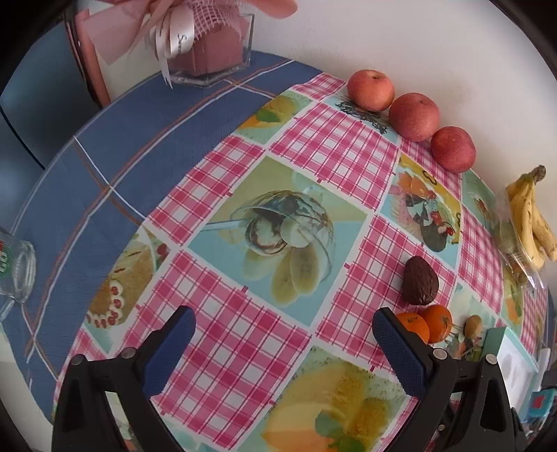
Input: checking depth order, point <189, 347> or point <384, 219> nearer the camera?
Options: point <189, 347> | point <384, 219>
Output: point <189, 347>
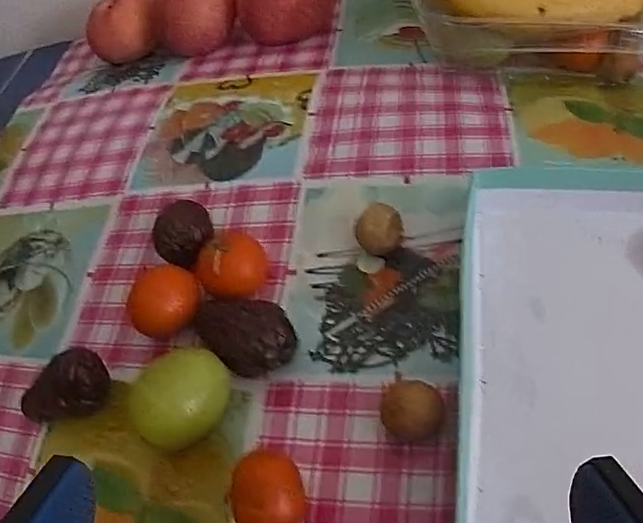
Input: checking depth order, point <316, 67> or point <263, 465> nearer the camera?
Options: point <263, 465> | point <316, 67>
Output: point <263, 465>
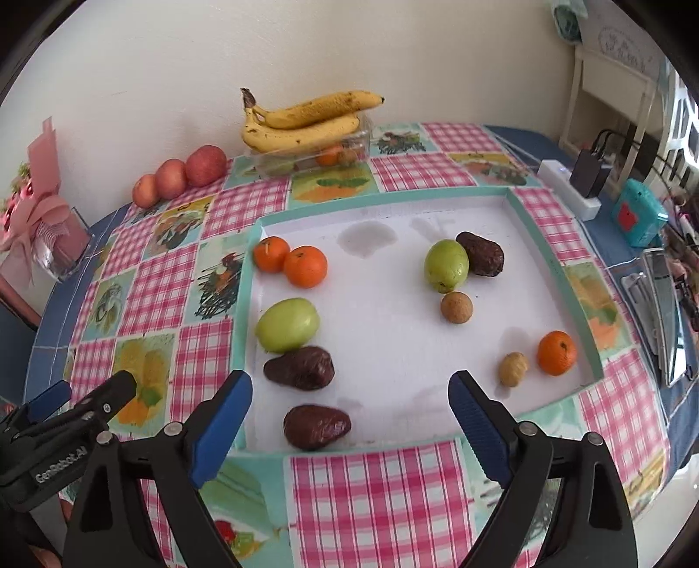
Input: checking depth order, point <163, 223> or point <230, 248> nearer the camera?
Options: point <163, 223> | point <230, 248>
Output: point <230, 248>
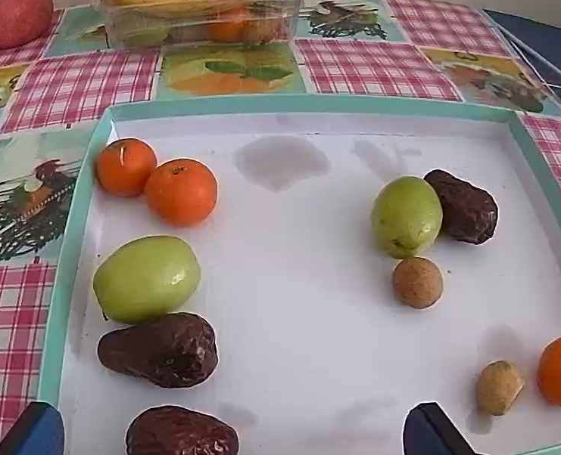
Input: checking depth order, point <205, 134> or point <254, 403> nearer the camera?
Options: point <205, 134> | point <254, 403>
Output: point <254, 403>
